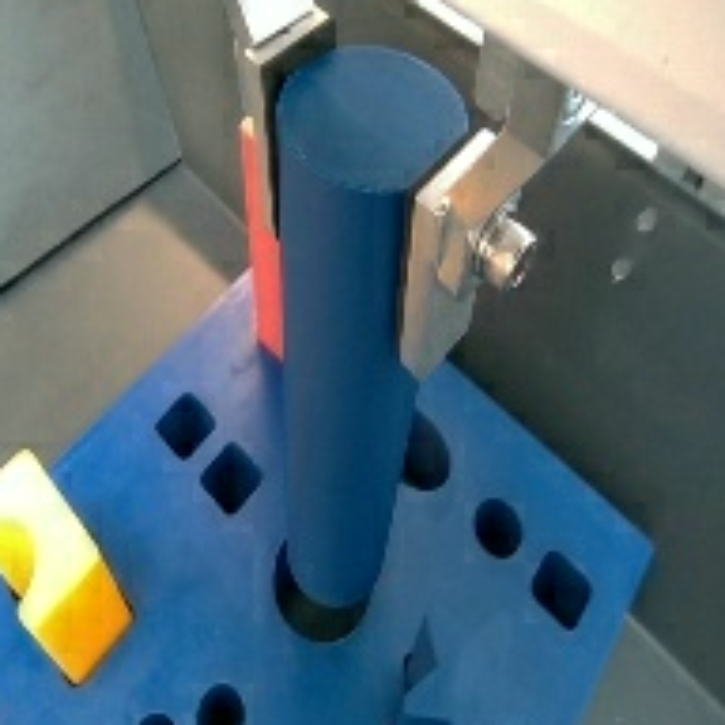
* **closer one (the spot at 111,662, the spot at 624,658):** the spot at 111,662
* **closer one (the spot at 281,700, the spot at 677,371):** the spot at 281,700
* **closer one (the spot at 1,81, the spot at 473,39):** the spot at 473,39
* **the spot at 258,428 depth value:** 28.6 cm
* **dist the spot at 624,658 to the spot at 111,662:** 24.6 cm
